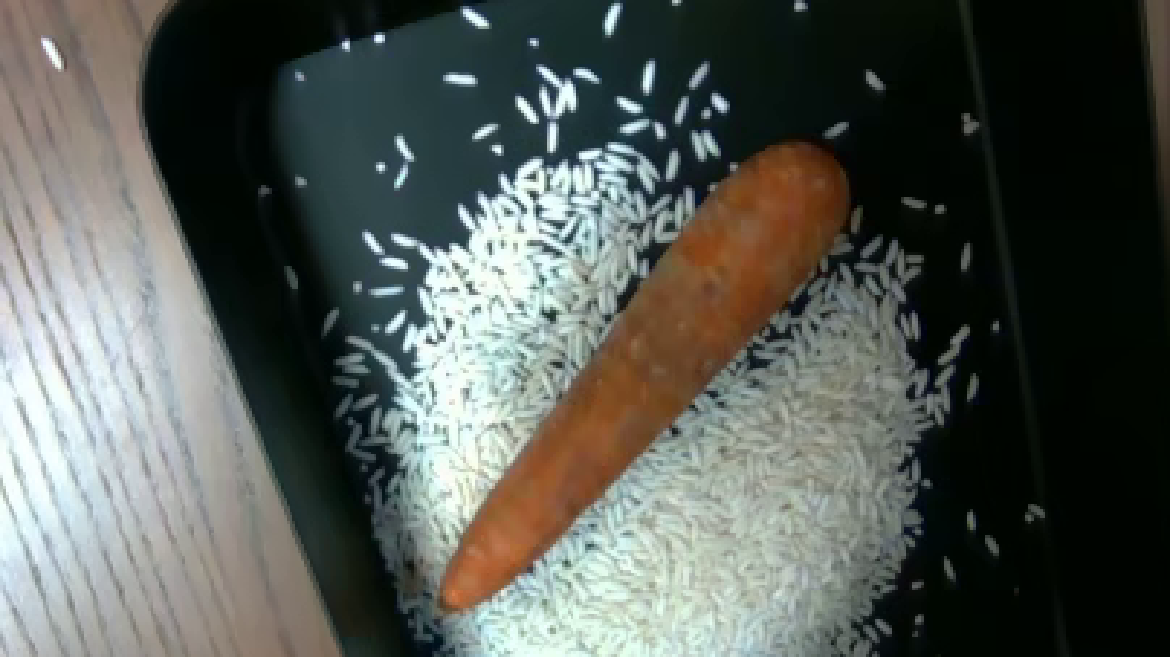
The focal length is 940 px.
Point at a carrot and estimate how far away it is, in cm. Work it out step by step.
Location: (745, 256)
Endpoints: (460, 608), (824, 154)
Size in pixels = sqrt((824 - 460)**2 + (608 - 154)**2) = 582 px
True size ~ 12.7 cm
Depth = focal length * true size / size in pixels = 940 * 12.7 / 582 = 20.5 cm
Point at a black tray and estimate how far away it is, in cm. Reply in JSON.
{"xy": [988, 44], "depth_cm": 21.2}
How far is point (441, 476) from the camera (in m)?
0.23
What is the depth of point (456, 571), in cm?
21.9
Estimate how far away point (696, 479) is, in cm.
23.1
